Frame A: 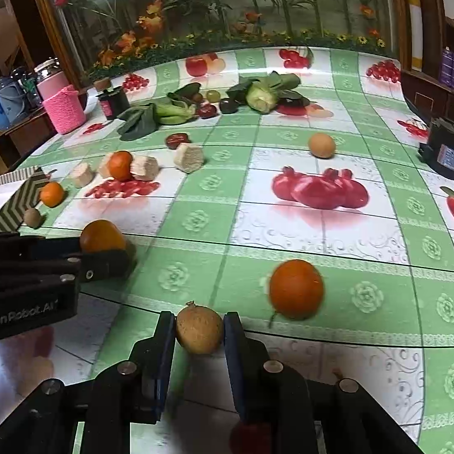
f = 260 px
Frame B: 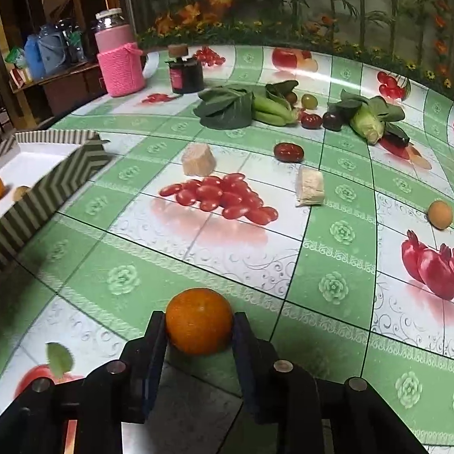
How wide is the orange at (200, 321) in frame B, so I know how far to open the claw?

3.0 cm

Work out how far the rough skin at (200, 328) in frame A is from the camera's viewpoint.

10.6 cm

